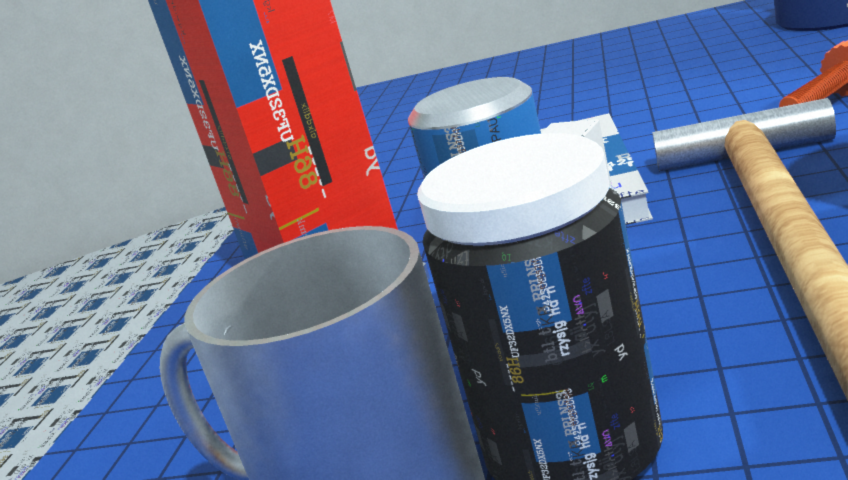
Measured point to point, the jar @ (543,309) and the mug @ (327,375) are 7.3 centimeters apart.
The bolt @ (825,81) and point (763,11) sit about 35.5 centimeters from each other.
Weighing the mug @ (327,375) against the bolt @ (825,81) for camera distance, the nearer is the mug.
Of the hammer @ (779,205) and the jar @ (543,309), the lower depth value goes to the jar.
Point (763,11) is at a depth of 91.4 centimeters.
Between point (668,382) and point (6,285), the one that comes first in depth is point (668,382).
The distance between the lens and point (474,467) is 31.5 centimeters.
